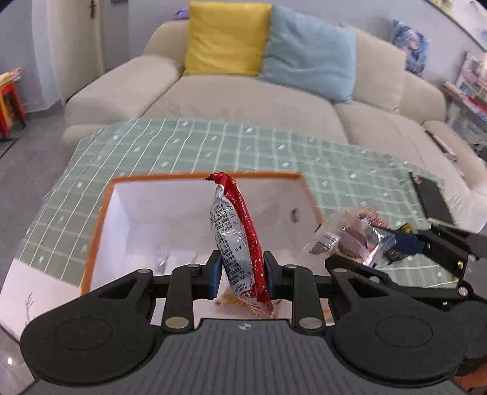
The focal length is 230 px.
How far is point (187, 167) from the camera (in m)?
0.492
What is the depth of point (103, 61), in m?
1.912
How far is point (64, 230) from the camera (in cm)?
33.7
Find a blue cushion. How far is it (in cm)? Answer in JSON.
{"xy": [312, 55], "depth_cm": 80.6}
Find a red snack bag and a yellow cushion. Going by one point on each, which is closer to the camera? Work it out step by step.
Red snack bag: at (236, 236), depth ≈ 13.4 cm
Yellow cushion: at (227, 35), depth ≈ 82.2 cm
Comparison: 13.4 < 82.2
Answer: red snack bag
